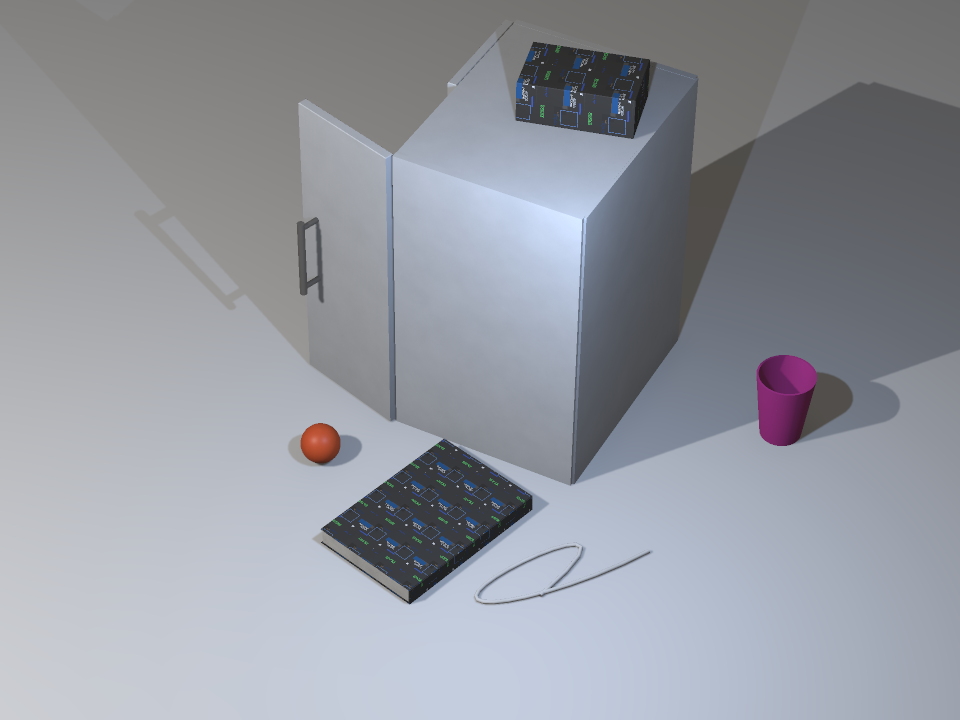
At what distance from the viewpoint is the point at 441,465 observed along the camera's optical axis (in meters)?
3.75

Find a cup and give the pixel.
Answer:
(784, 397)

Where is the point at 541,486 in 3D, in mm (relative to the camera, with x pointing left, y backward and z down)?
(-86, -3762, 177)

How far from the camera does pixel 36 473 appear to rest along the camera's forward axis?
12.376 ft

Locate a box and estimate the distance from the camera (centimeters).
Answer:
[582,90], 354.7 centimeters

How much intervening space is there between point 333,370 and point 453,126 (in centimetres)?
48.5

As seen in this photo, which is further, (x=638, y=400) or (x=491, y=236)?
(x=638, y=400)

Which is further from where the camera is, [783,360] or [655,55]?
[655,55]

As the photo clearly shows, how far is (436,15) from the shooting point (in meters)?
4.62

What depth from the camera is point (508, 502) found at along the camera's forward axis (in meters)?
3.70

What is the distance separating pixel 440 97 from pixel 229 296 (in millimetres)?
597

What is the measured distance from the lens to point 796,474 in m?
3.79

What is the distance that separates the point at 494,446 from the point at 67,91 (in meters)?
1.11

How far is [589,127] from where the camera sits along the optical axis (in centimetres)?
357.7

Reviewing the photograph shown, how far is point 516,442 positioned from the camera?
376.3 centimetres

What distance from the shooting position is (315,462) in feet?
12.38

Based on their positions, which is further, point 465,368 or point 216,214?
point 216,214

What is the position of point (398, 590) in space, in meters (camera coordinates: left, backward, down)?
(0.109, -3.599, 0.308)

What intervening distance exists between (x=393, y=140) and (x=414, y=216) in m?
0.78
